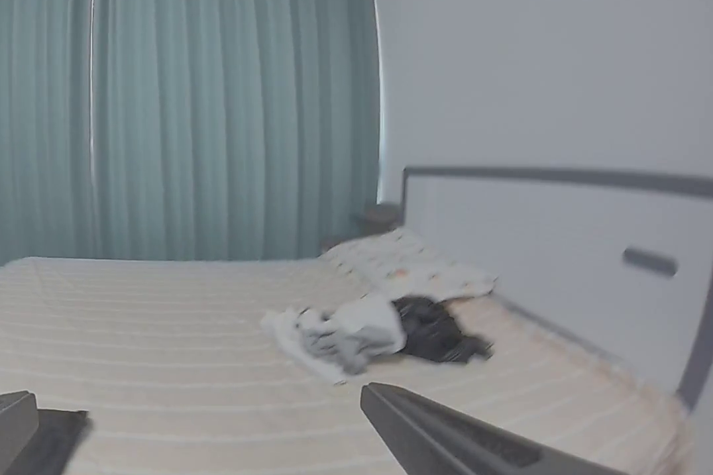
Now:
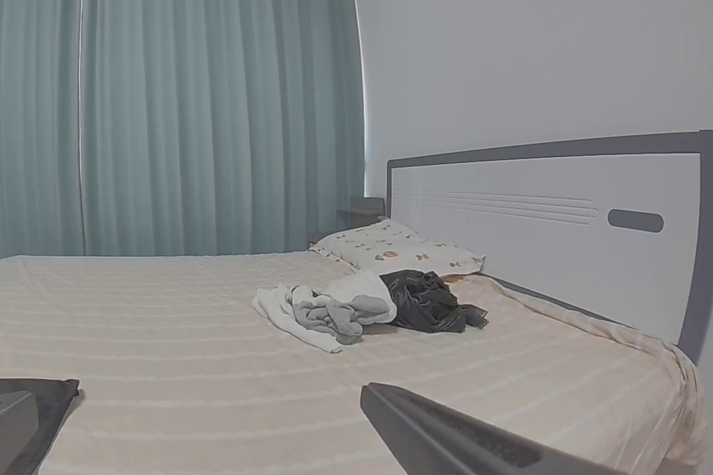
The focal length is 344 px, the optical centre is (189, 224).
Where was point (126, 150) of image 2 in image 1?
[138, 151]
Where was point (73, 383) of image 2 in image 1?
[83, 415]
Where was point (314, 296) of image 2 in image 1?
[322, 321]
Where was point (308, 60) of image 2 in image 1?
[324, 60]
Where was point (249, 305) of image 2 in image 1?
[258, 323]
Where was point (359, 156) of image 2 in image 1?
[375, 160]
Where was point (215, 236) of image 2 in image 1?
[227, 238]
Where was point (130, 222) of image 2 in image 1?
[141, 223]
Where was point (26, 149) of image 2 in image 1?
[38, 149]
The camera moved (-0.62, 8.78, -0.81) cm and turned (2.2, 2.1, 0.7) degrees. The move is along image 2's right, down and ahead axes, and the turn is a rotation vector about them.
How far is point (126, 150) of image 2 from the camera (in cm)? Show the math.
In image 1: (138, 151)
Lens distortion: small
With the camera's turn undone = (138, 151) rotated by (-2.2, -2.1, -0.7) degrees = (125, 165)
Parallax in y = 165 - 150 = 15 px
Pixels from centre = 165 - 224 = -59 px
Depth = (focal length · move down - pixels from centre · move ahead) / parallax = (344 · 8.78 - (-59) · (-0.81)) / 15 = (3020.32 - 47.79) / 15 = 2972.53 / 15 = 198.2 cm
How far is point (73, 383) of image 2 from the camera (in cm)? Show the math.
In image 1: (83, 415)
Lens distortion: too large to triangulate
Depth by eye ≈ 51.8 cm
